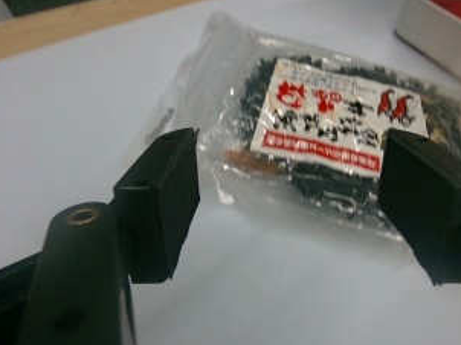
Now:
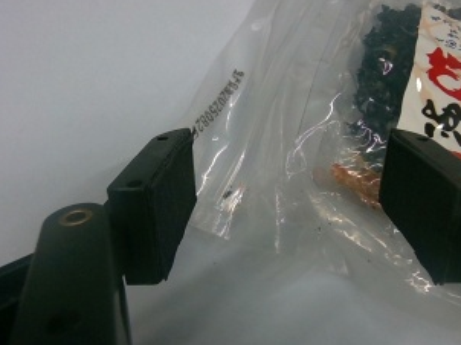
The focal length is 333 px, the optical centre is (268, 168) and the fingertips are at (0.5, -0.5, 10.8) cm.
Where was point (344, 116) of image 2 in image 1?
[229, 124]
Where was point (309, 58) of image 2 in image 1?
[208, 96]
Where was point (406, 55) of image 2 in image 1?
[266, 87]
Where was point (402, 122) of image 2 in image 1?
[260, 123]
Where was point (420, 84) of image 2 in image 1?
[271, 102]
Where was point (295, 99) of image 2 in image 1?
[201, 118]
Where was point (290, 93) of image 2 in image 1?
[198, 116]
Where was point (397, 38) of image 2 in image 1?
[265, 78]
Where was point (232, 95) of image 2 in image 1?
[168, 122]
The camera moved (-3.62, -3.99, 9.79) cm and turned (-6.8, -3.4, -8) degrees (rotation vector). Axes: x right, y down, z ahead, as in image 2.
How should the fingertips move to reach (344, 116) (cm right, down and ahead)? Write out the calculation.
Match in image 1: (229, 124)
Lens distortion: small
With the camera's turn undone = (229, 124) rotated by (6.8, 3.4, 8) degrees = (258, 80)
Shift in x = 258 − 344 = -86 px
Pixels from centre = 258 − 268 = -10 px
Depth = (focal length × move right − pixels from centre × move ahead) ÷ shift = (333 × (-3.62) − (-10) × 9.79) ÷ (-86) = (-1205.46 − (-97.9)) ÷ (-86) = -1107.56 ÷ (-86) = 12.9 cm
Right of the camera = (x − centre x) × depth ÷ focal length = (344 − 268) × 12.9 ÷ 333 = 2.9 cm
Down from the camera = (y − centre y) × depth ÷ focal length = (116 − 168) × 12.9 ÷ 333 = -2.0 cm
From the fingertips = (right, down, depth) − fingertips = (2.9, -2.0, 12.9) − (0.5, -0.5, 10.8) = (2.4, -1.5, 2.1) cm
Between the fingers? no
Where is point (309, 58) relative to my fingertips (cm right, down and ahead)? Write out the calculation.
Match in image 1: (208, 96)
Lens distortion: small
With the camera's turn undone = (208, 96) rotated by (6.8, 3.4, 8) degrees = (240, 48)
Shift in x = 240 − 309 = -69 px
Pixels from centre = 240 − 268 = -28 px
Depth = (focal length × move right − pixels from centre × move ahead) ÷ shift = (333 × (-3.62) − (-28) × 9.79) ÷ (-69) = (-1205.46 − (-274.12)) ÷ (-69) = -931.34 ÷ (-69) = 13.5 cm
Right of the camera = (x − centre x) × depth ÷ focal length = (309 − 268) × 13.5 ÷ 333 = 1.7 cm
Down from the camera = (y − centre y) × depth ÷ focal length = (58 − 168) × 13.5 ÷ 333 = -4.5 cm
From the fingertips = (right, down, depth) − fingertips = (1.7, -4.5, 13.5) − (0.5, -0.5, 10.8) = (1.2, -4.0, 2.7) cm
Between the fingers? no
